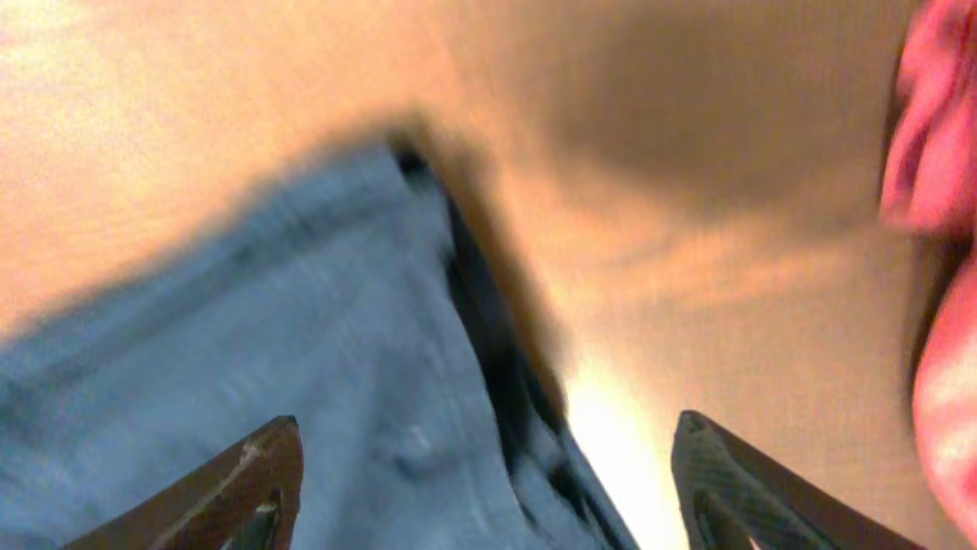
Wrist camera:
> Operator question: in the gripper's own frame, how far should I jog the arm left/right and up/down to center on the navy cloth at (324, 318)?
7.8cm left, 4.8cm down.
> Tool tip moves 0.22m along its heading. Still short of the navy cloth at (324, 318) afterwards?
no
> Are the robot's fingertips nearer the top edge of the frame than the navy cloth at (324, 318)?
No.
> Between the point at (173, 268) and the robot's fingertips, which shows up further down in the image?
The robot's fingertips.
